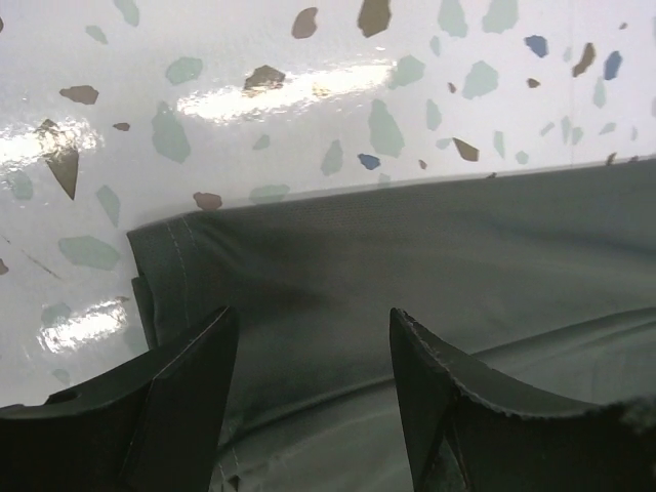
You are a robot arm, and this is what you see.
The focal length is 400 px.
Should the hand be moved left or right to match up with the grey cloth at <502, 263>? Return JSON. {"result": "right"}
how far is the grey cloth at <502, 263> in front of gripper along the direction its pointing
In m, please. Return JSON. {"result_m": 0.061}
